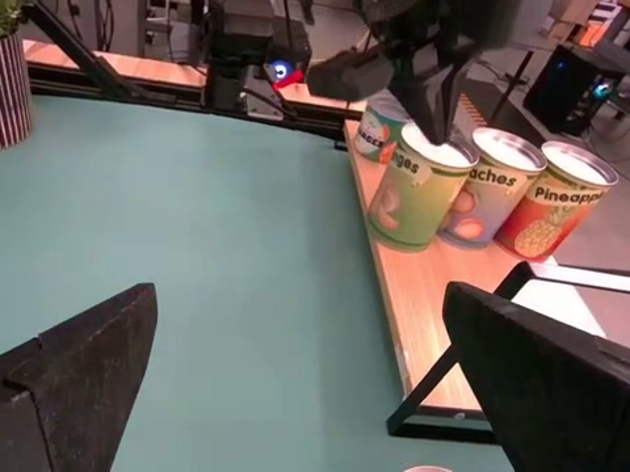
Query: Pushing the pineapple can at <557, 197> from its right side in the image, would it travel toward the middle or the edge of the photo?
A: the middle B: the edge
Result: A
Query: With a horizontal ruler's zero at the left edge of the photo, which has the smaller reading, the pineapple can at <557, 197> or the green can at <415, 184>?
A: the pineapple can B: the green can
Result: B
